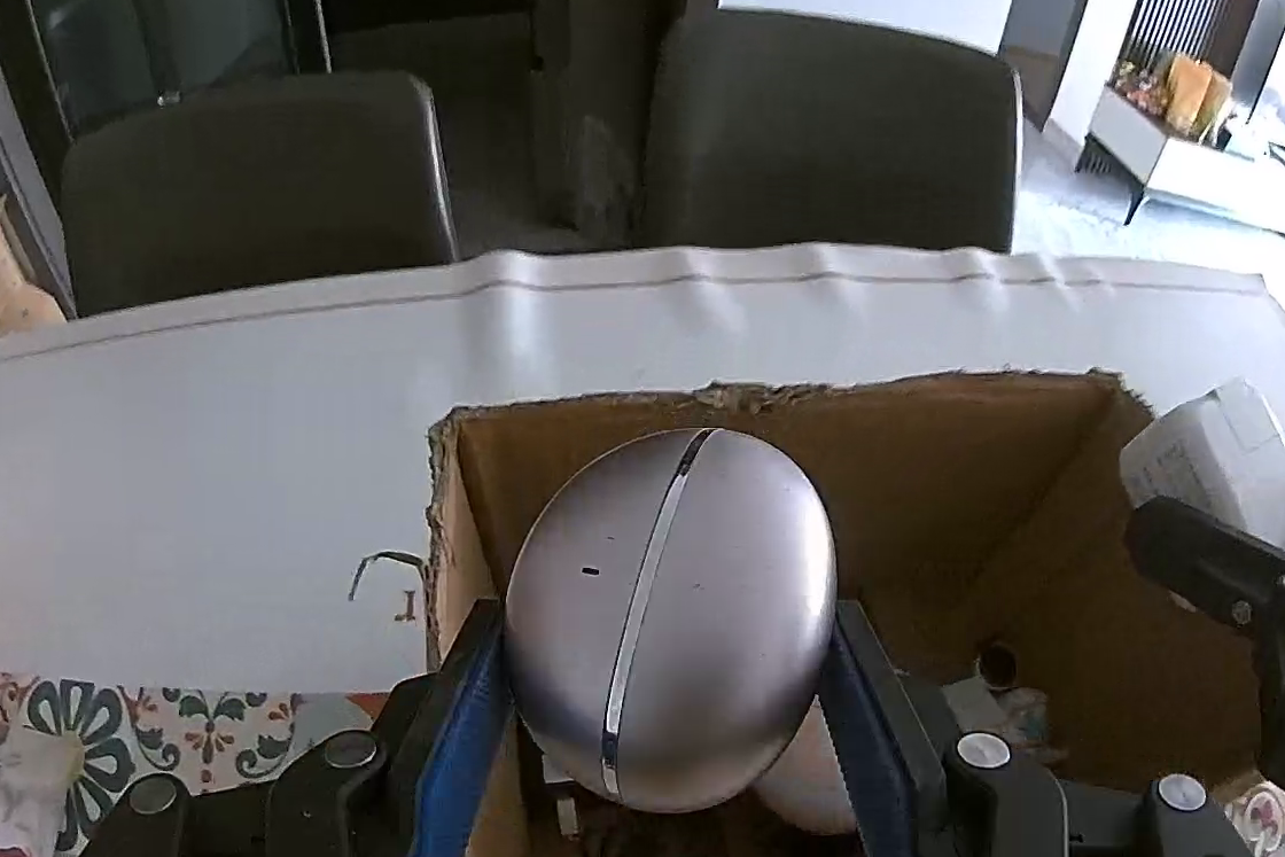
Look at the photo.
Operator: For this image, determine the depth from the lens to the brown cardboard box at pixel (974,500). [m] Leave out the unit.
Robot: 0.256
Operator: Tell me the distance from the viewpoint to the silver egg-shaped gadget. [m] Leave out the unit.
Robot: 0.100
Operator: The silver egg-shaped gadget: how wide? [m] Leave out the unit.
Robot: 0.050
